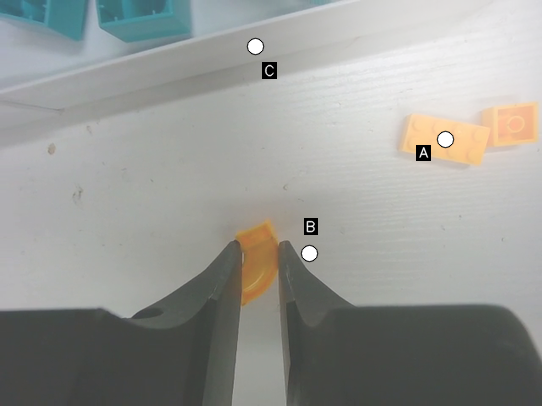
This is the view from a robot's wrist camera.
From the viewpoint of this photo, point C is 0.130 m away.
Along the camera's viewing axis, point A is 0.136 m out.
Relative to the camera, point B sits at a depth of 0.160 m.
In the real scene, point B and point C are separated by 0.093 m, point to point.
